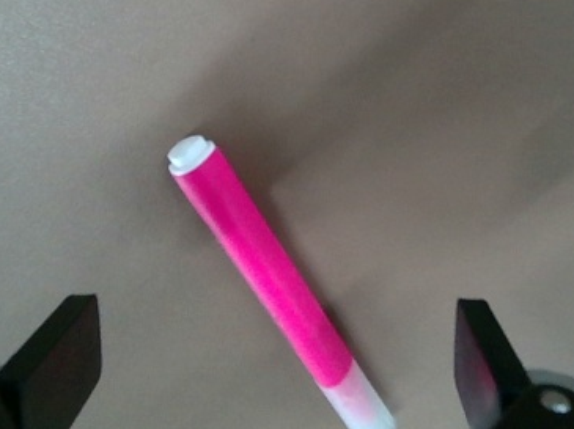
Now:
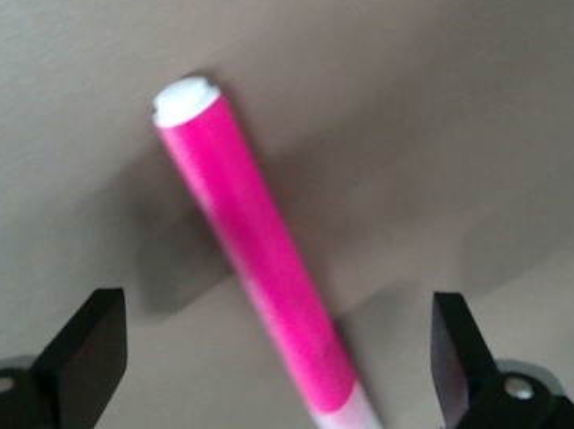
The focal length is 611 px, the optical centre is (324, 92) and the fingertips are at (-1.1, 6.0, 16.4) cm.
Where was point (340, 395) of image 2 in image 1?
[340, 371]
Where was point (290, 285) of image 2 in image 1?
[285, 283]
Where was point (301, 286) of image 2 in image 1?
[294, 283]
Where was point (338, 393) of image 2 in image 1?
[338, 369]
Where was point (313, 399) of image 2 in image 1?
[317, 377]
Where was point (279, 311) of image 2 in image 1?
[278, 305]
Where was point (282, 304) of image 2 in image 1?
[278, 296]
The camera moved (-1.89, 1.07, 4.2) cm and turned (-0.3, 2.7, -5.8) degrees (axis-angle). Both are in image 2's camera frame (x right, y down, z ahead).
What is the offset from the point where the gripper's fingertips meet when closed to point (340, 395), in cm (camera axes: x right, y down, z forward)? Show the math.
Same point in image 1: (340, 371)
Lens distortion: small
Without the rotation = (340, 371) rotated by (0.3, -2.7, 5.8) degrees = (283, 366)
Disparity in x = 283 - 340 = -57 px
Pixels from centre = 283 - 324 = -41 px
Depth = (focal length * move right - pixels from centre * move ahead) / disparity = (611 * (-1.89) - (-41) * 4.2) / (-57) = (-1154.79 - (-172.2)) / (-57) = -982.59 / (-57) = 17.2 cm
Right of the camera = (x - centre x) * depth / focal length = (340 - 324) * 17.2 / 611 = 0.5 cm
Down from the camera = (y - centre y) * depth / focal length = (395 - 92) * 17.2 / 611 = 8.5 cm
Offset = (right, down, depth) - fingertips = (0.5, 8.5, 17.2) - (-1.1, 6.0, 16.4) = (1.6, 2.5, 0.8) cm
Would closing now pinch that exact spot? no
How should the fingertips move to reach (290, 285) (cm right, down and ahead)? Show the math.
Same point in image 1: (285, 283)
Lens distortion: small
Without the rotation = (285, 283) rotated by (0.3, -2.7, 5.8) degrees = (237, 274)
Disparity in x = 237 - 290 = -53 px
Pixels from centre = 237 - 324 = -87 px
Depth = (focal length * move right - pixels from centre * move ahead) / disparity = (611 * (-1.89) - (-87) * 4.2) / (-53) = (-1154.79 - (-365.4)) / (-53) = -789.39 / (-53) = 14.9 cm
Right of the camera = (x - centre x) * depth / focal length = (290 - 324) * 14.9 / 611 = -0.8 cm
Down from the camera = (y - centre y) * depth / focal length = (285 - 92) * 14.9 / 611 = 4.7 cm
Offset = (right, down, depth) - fingertips = (-0.8, 4.7, 14.9) - (-1.1, 6.0, 16.4) = (0.3, -1.3, -1.5) cm
Would closing now pinch that exact spot? maybe
